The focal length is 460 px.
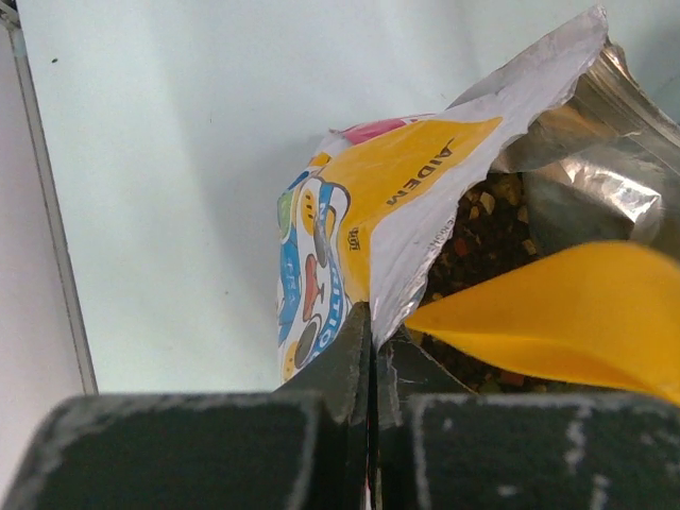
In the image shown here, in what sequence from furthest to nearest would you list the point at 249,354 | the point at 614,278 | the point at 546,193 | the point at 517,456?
the point at 249,354, the point at 546,193, the point at 614,278, the point at 517,456

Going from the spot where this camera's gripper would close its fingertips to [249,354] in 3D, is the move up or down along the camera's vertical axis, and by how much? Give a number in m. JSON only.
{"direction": "down", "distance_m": 0.074}

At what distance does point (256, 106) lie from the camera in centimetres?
44.4

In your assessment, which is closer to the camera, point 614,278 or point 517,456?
point 517,456

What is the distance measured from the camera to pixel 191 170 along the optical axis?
0.450 metres

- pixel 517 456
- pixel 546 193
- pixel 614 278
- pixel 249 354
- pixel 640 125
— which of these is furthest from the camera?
pixel 249 354

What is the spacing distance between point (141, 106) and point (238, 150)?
107mm

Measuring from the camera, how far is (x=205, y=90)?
452 mm

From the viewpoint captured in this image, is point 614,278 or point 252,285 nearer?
point 614,278

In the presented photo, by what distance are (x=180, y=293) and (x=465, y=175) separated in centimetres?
37.7

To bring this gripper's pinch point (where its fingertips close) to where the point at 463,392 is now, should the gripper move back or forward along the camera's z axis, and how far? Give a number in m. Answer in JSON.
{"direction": "back", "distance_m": 0.070}

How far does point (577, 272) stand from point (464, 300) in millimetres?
36

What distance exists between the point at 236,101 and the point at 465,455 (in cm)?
45.9

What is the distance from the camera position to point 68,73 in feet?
1.552

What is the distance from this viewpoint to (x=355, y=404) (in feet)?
0.241

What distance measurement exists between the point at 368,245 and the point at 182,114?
382mm

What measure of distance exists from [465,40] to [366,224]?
35.3 cm

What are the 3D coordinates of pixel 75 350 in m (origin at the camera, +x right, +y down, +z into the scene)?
(-0.261, 0.095, 0.476)

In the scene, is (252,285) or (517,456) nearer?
(517,456)

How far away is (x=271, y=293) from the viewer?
0.434 metres

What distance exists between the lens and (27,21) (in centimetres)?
48.3

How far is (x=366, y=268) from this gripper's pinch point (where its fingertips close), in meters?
0.022

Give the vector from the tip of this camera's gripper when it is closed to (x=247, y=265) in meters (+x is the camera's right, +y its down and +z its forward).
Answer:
(-0.098, -0.009, 0.289)

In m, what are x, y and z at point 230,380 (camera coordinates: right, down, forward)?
(-0.101, 0.117, 0.436)

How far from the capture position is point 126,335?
451mm

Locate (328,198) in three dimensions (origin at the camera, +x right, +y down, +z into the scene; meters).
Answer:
(-0.004, -0.023, 0.190)

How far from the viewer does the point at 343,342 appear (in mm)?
106
